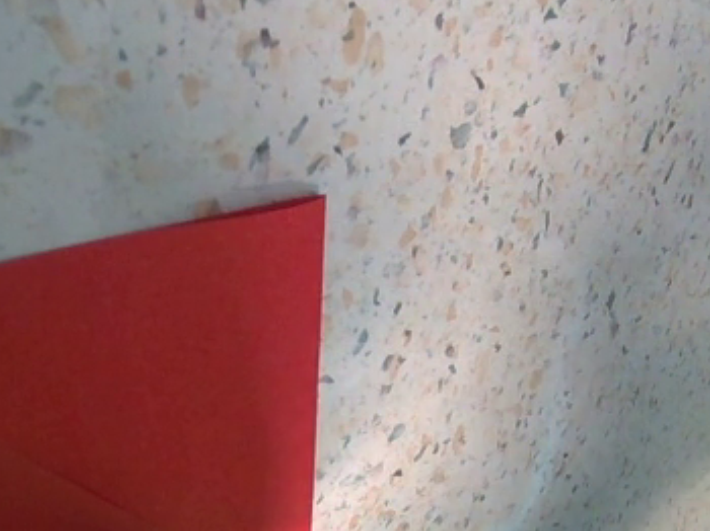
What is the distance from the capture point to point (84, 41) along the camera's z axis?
6.4cm

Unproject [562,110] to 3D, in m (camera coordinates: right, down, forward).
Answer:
(0.031, -0.023, 0.128)

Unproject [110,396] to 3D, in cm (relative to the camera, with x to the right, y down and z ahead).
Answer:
(-2.4, 1.3, 7.4)

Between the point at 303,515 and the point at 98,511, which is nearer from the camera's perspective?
the point at 98,511

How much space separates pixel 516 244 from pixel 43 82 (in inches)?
3.31

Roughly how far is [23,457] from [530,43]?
8.6 centimetres

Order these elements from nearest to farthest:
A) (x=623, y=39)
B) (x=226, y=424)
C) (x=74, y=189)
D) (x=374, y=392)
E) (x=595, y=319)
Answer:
(x=74, y=189)
(x=226, y=424)
(x=374, y=392)
(x=623, y=39)
(x=595, y=319)

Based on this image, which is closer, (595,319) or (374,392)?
(374,392)

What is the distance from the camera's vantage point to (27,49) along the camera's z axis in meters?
0.060

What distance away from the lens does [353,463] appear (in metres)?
0.111

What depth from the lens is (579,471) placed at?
182 millimetres

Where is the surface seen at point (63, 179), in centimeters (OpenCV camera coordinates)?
(-2.5, -0.7, 6.5)

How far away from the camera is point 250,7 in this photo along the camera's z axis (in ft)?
0.250

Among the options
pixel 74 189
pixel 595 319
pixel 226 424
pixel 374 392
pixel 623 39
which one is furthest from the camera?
pixel 595 319

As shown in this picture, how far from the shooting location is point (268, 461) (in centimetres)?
9.4

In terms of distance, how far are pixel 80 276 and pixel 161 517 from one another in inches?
1.20

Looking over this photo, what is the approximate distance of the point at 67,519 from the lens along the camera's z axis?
0.073 m

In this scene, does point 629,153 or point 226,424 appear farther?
point 629,153

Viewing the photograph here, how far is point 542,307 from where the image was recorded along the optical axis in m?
0.143

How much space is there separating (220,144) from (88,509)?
39mm

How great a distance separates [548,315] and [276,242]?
0.243ft

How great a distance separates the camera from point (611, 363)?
17.7cm
